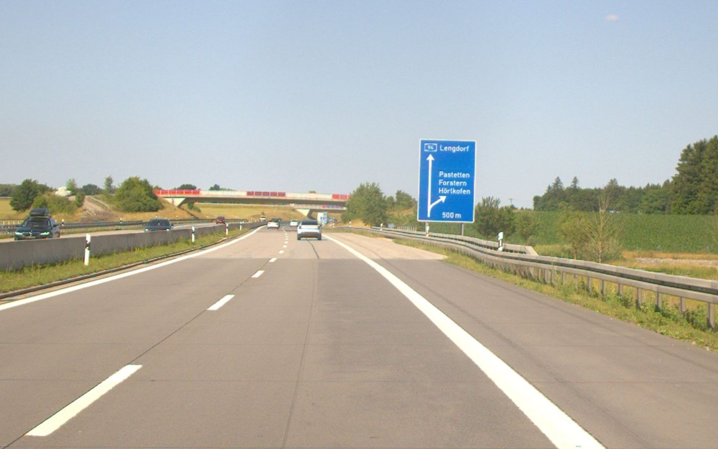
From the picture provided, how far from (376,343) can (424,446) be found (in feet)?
32.8

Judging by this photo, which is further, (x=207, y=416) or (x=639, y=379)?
(x=639, y=379)

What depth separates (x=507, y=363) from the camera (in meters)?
18.9

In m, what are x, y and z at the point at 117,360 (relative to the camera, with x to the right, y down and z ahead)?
(-2.56, 1.44, 18.88)

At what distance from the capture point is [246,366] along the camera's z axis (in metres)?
18.3

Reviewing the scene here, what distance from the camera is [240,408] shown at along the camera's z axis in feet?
47.0

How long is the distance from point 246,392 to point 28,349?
5.55 m

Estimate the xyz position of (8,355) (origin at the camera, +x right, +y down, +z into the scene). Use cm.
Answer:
(-386, 143, 1959)

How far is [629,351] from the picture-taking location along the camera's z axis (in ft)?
67.0

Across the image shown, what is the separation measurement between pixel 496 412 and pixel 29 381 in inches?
187

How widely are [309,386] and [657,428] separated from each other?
4.08 metres

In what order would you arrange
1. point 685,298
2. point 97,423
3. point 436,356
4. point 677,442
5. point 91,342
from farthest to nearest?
point 685,298
point 91,342
point 436,356
point 97,423
point 677,442

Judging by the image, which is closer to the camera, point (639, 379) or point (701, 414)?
point (701, 414)

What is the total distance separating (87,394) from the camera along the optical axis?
15.3 m

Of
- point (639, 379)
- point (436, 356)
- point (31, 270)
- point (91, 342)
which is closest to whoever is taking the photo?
point (639, 379)

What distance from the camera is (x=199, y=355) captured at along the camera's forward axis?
19.7m

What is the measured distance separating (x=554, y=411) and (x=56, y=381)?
495 cm

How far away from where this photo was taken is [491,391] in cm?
1579

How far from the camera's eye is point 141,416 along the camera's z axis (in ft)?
45.1

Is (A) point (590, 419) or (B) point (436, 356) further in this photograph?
(B) point (436, 356)

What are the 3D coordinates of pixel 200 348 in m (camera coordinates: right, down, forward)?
(-1.83, 1.43, 20.68)

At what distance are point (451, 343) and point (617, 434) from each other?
9.33m

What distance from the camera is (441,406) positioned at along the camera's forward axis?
1457cm
